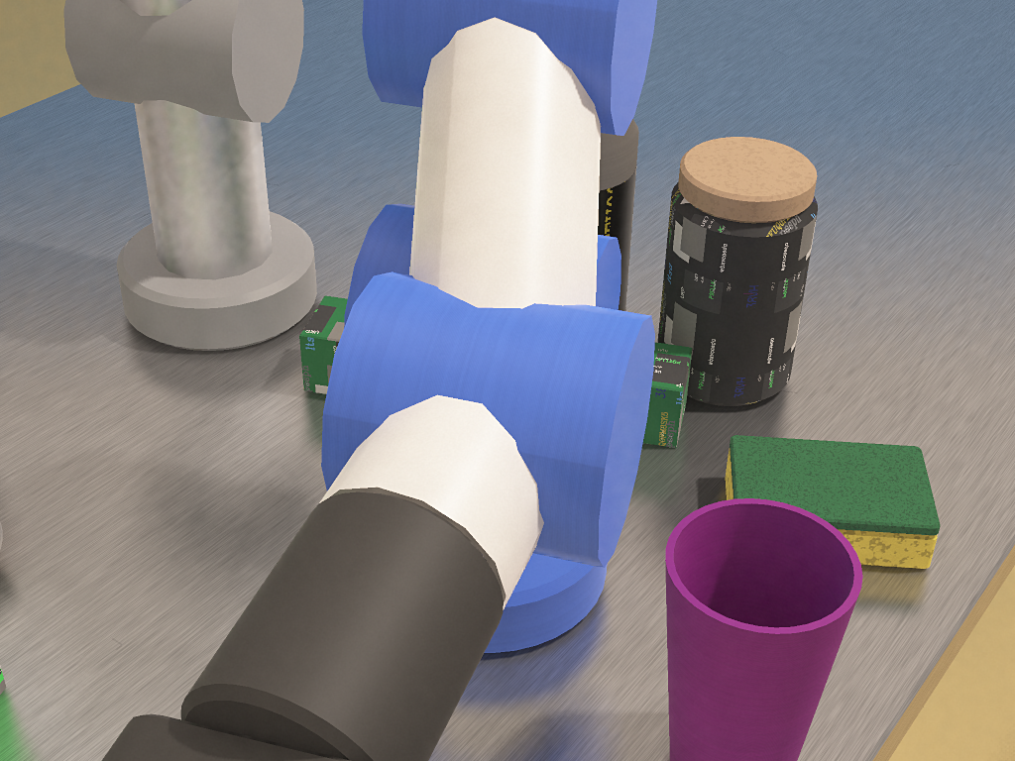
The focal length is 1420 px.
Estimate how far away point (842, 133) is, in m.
1.04
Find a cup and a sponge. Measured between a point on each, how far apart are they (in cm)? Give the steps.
Cup: pixel (745, 666), depth ≈ 49.5 cm
Sponge: pixel (845, 491), depth ≈ 66.7 cm
Difference in the image plane ≈ 8.9 cm
Depth difference = 66.7 − 49.5 = 17.2 cm
Total distance = √(difference in the image plane² + depth difference²) = √(8.9² + 17.2²) = 19.4 cm
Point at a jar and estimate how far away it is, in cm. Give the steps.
Pixel: (737, 266)
Edges: (724, 406), (750, 137)
Size in the image = √((750 − 724)² + (406 − 137)²) = 270 px
Real size ≈ 14.2 cm
Depth = focal length × real size / size in the image = 1420 × 14.2 / 270 = 74.7 cm
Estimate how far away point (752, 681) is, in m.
0.50
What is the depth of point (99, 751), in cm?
57.2
